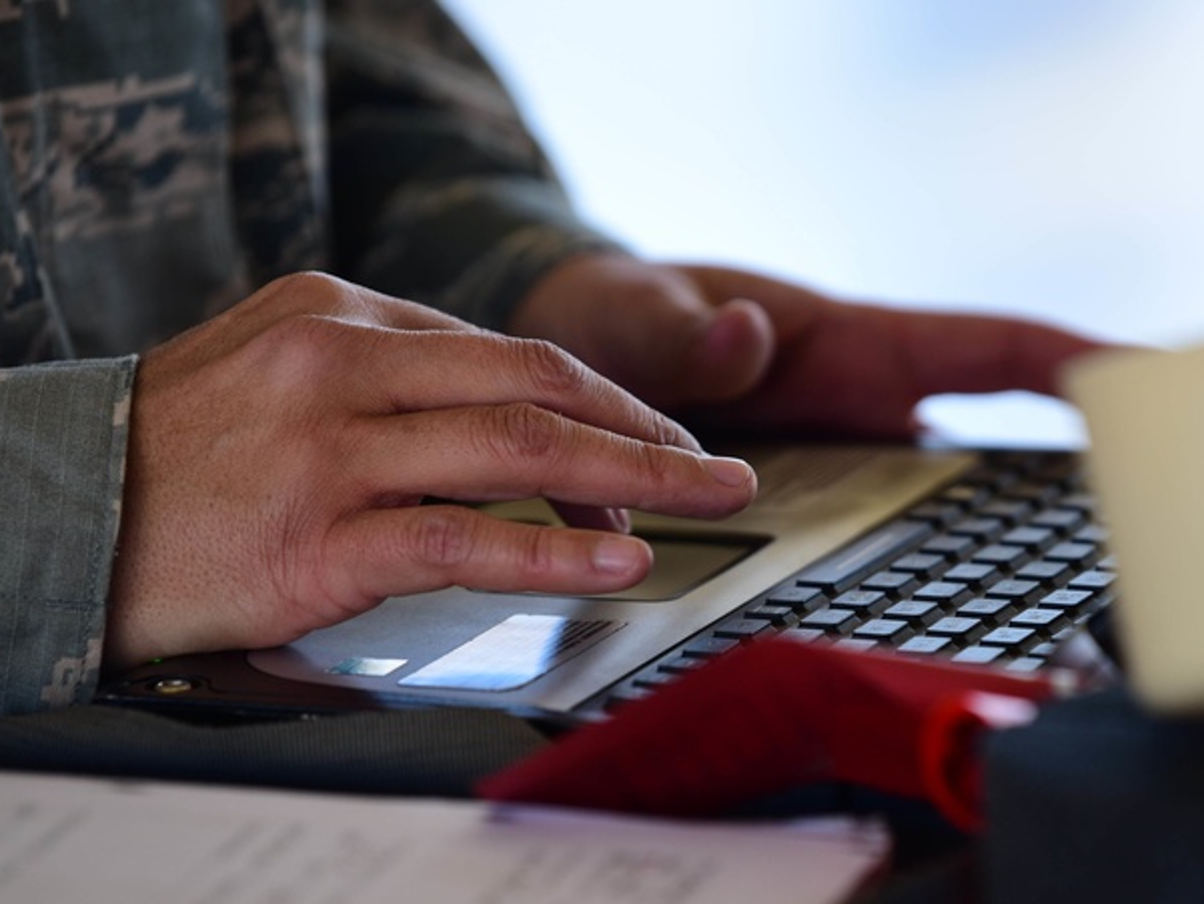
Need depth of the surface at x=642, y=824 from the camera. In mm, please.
623 mm
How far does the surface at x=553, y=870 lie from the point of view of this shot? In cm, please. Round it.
60 cm
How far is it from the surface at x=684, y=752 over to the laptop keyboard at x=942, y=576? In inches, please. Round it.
9 in
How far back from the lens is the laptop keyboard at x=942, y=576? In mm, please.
831 mm
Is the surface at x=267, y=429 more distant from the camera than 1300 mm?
no
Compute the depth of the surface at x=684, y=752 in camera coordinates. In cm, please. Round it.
62 cm
